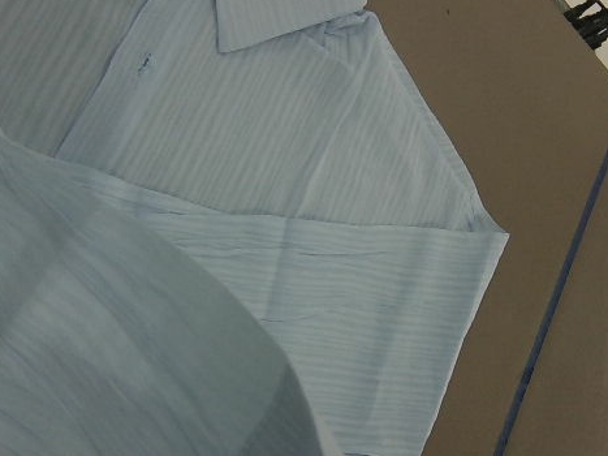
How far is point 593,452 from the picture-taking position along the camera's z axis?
0.530 metres

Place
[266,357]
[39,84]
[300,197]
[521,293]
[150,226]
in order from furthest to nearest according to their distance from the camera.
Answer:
[521,293] > [300,197] > [150,226] > [39,84] > [266,357]

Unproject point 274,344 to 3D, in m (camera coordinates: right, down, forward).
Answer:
(-0.010, 0.039, 0.203)

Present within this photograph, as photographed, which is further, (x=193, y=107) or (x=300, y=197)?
(x=300, y=197)

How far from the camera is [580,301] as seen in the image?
0.513 meters

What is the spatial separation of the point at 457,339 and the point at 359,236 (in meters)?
0.107

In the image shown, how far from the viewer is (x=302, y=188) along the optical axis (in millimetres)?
362

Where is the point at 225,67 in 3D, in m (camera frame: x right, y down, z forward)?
(-0.043, -0.088, 0.334)

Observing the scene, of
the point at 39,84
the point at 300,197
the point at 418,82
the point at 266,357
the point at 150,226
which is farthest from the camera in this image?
the point at 418,82

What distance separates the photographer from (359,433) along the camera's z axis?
381 millimetres

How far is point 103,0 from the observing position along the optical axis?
29.8 centimetres

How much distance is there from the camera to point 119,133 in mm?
303

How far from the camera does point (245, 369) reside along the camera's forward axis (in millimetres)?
202

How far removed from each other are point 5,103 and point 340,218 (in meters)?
0.194

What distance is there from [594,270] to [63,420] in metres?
0.460

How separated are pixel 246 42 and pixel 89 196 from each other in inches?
6.03

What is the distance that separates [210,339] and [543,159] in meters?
0.366

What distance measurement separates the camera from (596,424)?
0.533 meters

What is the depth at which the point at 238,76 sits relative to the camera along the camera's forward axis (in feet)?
1.110

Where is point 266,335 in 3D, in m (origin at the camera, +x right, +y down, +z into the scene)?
(-0.013, 0.036, 0.205)

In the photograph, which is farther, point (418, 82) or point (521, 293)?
point (521, 293)

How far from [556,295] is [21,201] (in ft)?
1.377

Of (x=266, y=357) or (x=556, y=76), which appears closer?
(x=266, y=357)
